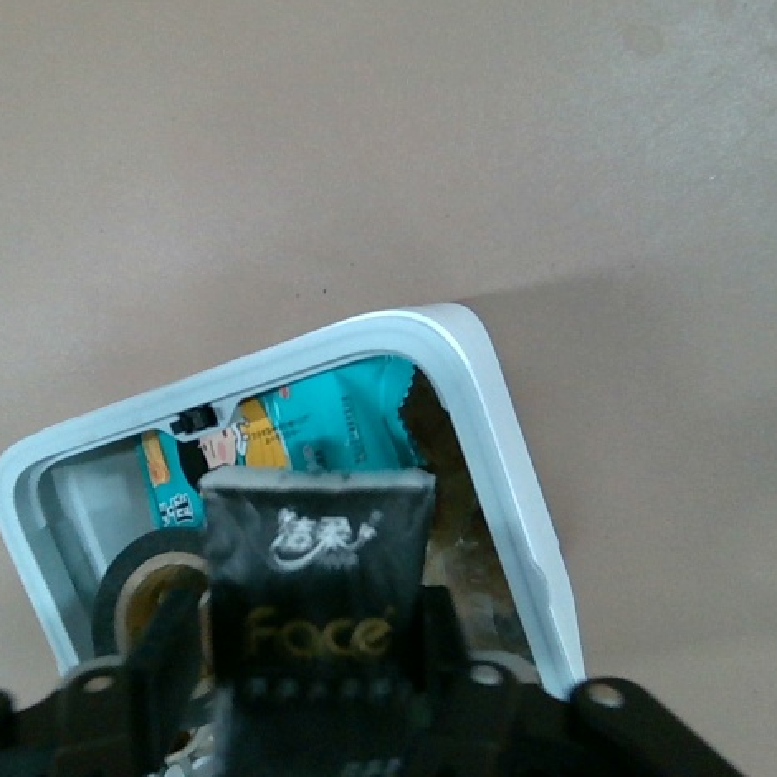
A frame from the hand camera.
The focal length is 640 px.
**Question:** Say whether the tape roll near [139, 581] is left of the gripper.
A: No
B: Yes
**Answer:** B

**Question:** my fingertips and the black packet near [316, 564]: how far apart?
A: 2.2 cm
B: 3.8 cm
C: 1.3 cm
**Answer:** B

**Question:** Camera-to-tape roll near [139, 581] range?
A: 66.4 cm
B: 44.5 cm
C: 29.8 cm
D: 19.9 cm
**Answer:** D

